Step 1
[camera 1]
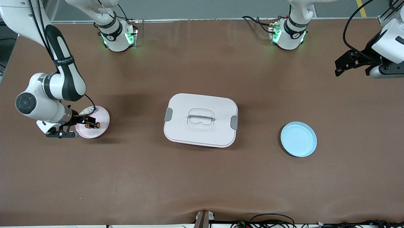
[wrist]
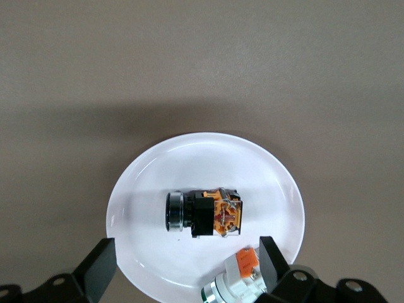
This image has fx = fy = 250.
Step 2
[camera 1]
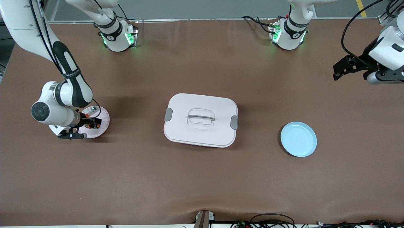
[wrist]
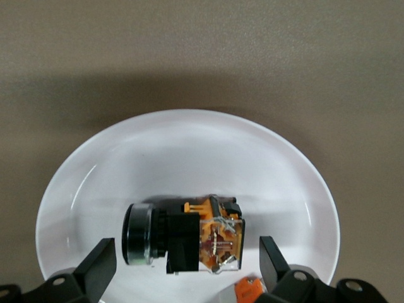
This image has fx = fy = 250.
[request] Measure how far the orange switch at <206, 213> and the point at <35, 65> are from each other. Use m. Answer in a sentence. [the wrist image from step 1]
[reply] The straight-line distance between the orange switch at <206, 213> and the point at <35, 65> is 0.194 m.
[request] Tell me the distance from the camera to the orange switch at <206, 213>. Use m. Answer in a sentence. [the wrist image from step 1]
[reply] Seen from the camera, the orange switch at <206, 213> lies at a depth of 0.211 m.
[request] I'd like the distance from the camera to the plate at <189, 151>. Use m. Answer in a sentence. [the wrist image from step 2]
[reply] Seen from the camera, the plate at <189, 151> lies at a depth of 0.144 m.
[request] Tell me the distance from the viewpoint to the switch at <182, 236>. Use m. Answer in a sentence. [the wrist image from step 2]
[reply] The camera is separated from the switch at <182, 236> by 0.134 m.
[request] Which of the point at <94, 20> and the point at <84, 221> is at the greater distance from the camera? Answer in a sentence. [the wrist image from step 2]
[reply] Between the point at <94, 20> and the point at <84, 221>, the greater distance from the camera belongs to the point at <84, 221>.
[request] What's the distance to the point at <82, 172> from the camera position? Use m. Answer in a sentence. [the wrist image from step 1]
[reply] From where the picture was taken, the point at <82, 172> is about 0.231 m away.
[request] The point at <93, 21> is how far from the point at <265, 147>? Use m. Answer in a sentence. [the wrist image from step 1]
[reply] The estimated distance from the point at <93, 21> to the point at <265, 147> is 0.185 m.
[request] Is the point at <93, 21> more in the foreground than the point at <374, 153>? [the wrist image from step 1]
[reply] yes
